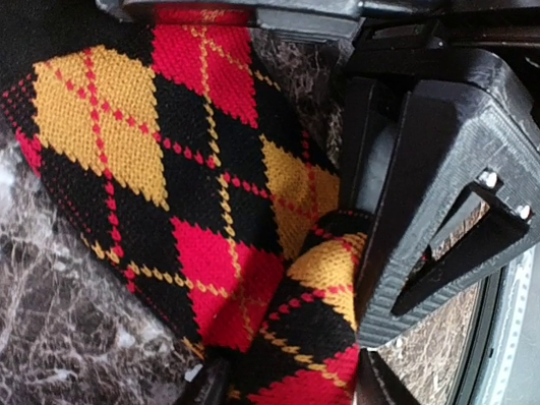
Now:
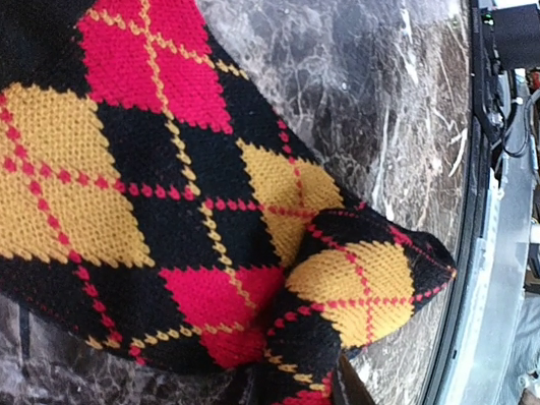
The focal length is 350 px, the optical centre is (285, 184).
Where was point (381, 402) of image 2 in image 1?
[407, 378]
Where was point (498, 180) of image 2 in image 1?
hidden
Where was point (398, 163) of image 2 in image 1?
hidden
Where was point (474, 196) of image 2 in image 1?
hidden
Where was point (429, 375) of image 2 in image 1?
[462, 367]
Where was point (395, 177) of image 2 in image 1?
hidden
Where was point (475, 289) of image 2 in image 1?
[513, 285]
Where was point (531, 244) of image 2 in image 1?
out of view
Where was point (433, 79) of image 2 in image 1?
hidden
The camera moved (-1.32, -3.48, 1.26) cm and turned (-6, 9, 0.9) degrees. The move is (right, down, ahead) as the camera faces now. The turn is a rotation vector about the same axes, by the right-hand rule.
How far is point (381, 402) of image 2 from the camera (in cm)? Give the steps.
Match in image 1: (407, 378)
Lens distortion: too large to triangulate
Estimated depth ≈ 15.6 cm
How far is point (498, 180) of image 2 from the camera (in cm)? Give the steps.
Match in image 1: hidden, so can't triangulate
Estimated depth ≈ 31.9 cm
